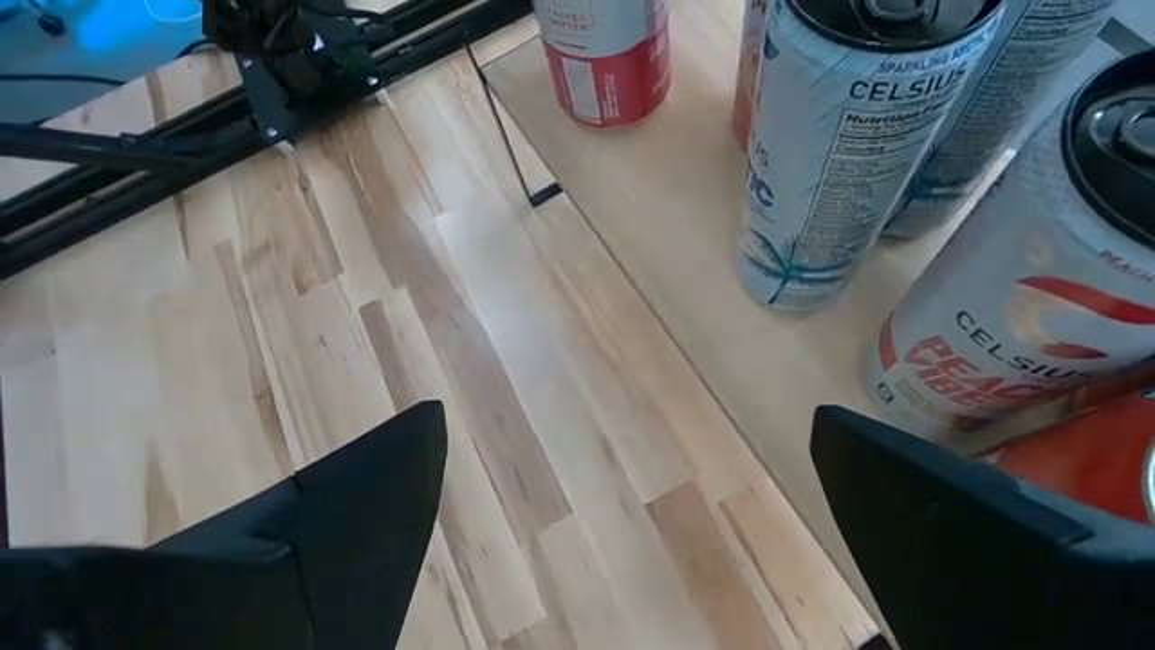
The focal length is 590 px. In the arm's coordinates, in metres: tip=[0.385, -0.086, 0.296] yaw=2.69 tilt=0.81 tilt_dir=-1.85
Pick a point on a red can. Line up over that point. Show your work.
Red can: at (603, 35)
Spot straight below the gripper: (686, 549)
Error right in the image ≈ -0.019 m
Error up in the image ≈ 0.206 m
Image right, in the arm's axes = (cos(yaw), sin(yaw)) = (cos(2.69), sin(2.69)) = (-0.900, 0.436)
Image up, in the arm's axes = (-sin(yaw), cos(yaw)) = (-0.436, -0.900)
Move = error right * image right + error up * image up = -0.019 * (-0.900, 0.436) + 0.206 * (-0.436, -0.900) = (-0.073, -0.194) m
Target = tip + move = (0.385, -0.086) + (-0.073, -0.194) = (0.312, -0.280) m
Length of the move = sqrt((-0.073)^2 + (-0.194)^2) = 0.207 m
Already lined up (within 0.02 m)? 0.207 >= 0.02, so no
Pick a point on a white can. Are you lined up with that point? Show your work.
White can: at (868, 60)
Spot straight below the gripper: (686, 549)
Error right in the image ≈ 0.057 m
Error up in the image ≈ 0.087 m
Image right, in the arm's axes = (cos(yaw), sin(yaw)) = (cos(2.69), sin(2.69)) = (-0.900, 0.436)
Image up, in the arm's axes = (-sin(yaw), cos(yaw)) = (-0.436, -0.900)
Move = error right * image right + error up * image up = 0.057 * (-0.900, 0.436) + 0.087 * (-0.436, -0.900) = (-0.089, -0.053) m
Target = tip + move = (0.385, -0.086) + (-0.089, -0.053) = (0.296, -0.139) m
Length of the move = sqrt((-0.089)^2 + (-0.053)^2) = 0.104 m
Lined up (within 0.02 m)? 0.104 >= 0.02, so no
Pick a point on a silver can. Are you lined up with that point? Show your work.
Silver can: at (1049, 27)
Spot straight below the gripper: (686, 549)
Error right in the image ≈ 0.120 m
Error up in the image ≈ 0.123 m
Image right, in the arm's axes = (cos(yaw), sin(yaw)) = (cos(2.69), sin(2.69)) = (-0.900, 0.436)
Image up, in the arm's axes = (-sin(yaw), cos(yaw)) = (-0.436, -0.900)
Move = error right * image right + error up * image up = 0.120 * (-0.900, 0.436) + 0.123 * (-0.436, -0.900) = (-0.162, -0.058) m
Target = tip + move = (0.385, -0.086) + (-0.162, -0.058) = (0.223, -0.144) m
Length of the move = sqrt((-0.162)^2 + (-0.058)^2) = 0.172 m
Lined up (within 0.02 m)? 0.172 >= 0.02, so no
